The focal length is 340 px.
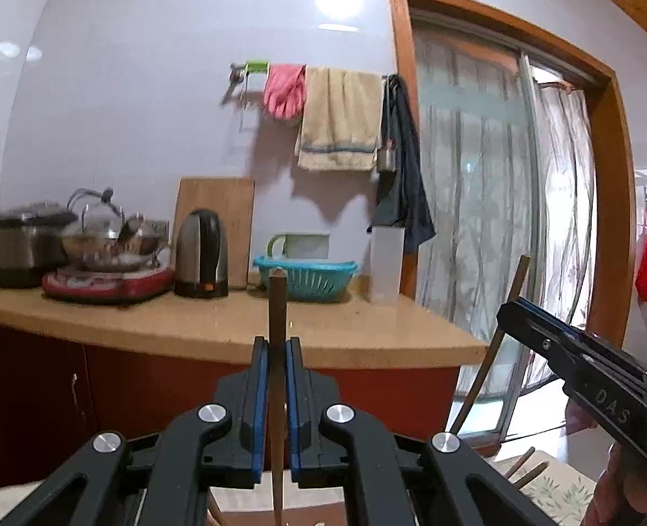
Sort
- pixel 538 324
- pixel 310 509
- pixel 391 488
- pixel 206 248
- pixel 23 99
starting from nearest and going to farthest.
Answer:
pixel 391 488 → pixel 538 324 → pixel 310 509 → pixel 206 248 → pixel 23 99

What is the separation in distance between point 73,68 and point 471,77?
1.830m

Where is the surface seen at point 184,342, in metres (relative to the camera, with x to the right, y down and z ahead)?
(-0.231, 0.135, 0.524)

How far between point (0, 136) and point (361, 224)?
1621 millimetres

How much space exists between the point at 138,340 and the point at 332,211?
2.497ft

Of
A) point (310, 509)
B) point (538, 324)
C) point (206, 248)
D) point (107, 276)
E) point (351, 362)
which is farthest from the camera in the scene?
point (206, 248)

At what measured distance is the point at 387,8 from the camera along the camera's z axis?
108.3 cm

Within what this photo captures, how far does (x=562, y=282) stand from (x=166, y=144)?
6.302 feet

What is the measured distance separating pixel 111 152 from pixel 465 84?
62.14 inches

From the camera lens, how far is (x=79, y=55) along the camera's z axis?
956 mm

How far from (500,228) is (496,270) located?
0.190 meters

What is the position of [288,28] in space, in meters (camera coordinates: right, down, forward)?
(-0.099, -0.884, 1.051)

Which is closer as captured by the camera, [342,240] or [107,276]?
[107,276]

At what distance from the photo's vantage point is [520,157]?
4.516 ft

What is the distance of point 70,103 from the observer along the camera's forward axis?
97.3 cm

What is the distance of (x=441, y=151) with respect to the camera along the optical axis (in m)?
1.363

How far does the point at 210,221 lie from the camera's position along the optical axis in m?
0.799

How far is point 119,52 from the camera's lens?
3.220ft

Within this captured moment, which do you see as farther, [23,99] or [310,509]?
[23,99]

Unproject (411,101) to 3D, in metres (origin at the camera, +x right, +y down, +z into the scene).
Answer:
(0.330, -0.569, 1.084)

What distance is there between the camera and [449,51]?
4.396ft

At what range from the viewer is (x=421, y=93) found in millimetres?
1341
